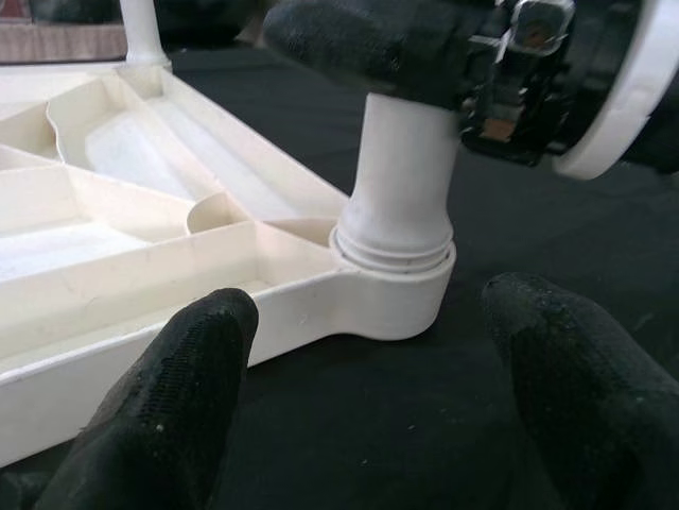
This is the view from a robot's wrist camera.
Please report the distance between the lens and the spot at (39,371). A rough figure will do. -> 122 mm
From the camera's point of view, which is nearer: the spot at (34,214) or the spot at (343,340)? -> the spot at (343,340)
depth from camera for the spot at (621,236)
A rough figure will do. -> 299 mm
The spot at (511,155) vs the spot at (282,398): is the first one nearer the camera? (Y/N) -> Y
Estimate how far the spot at (34,214) lies from the spot at (614,210) in the physical scene. A rough figure will do. -> 388 mm
Need depth of the spot at (614,210) from the camera. A rough figure will do. -> 332 mm
